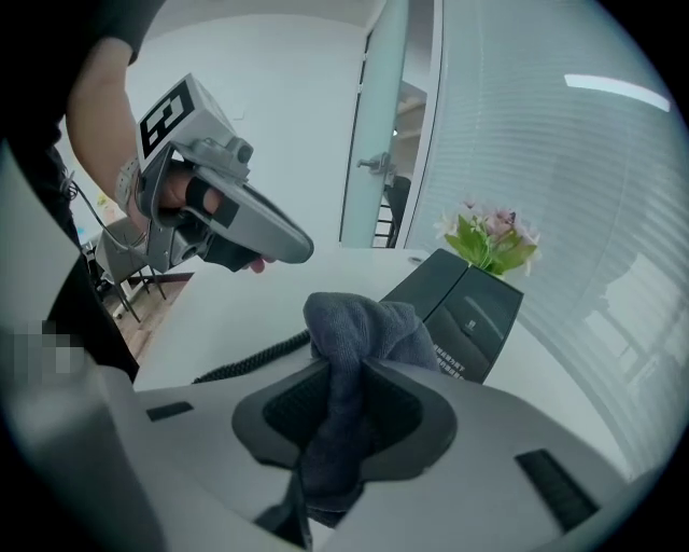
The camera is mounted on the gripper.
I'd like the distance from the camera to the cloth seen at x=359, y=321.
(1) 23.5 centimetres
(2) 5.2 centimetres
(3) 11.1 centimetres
(3)
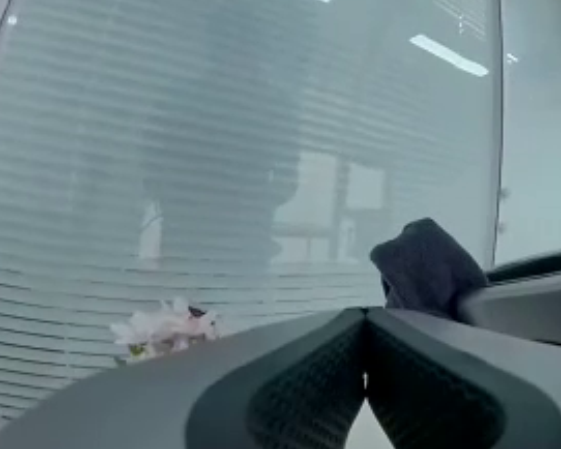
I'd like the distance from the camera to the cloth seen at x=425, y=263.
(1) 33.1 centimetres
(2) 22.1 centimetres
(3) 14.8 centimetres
(3)
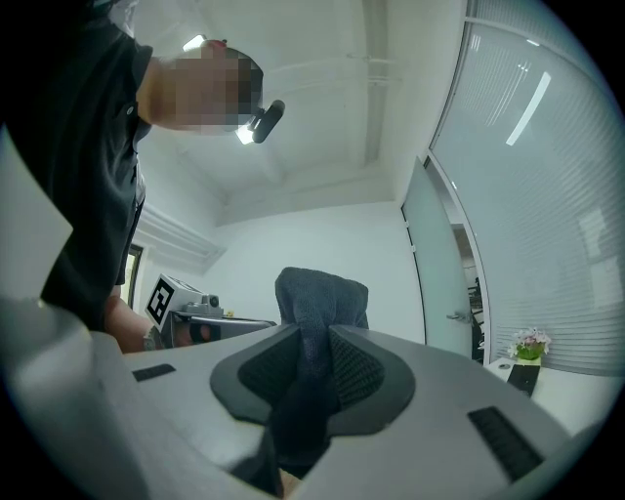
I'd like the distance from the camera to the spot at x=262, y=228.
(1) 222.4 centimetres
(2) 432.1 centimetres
(1)
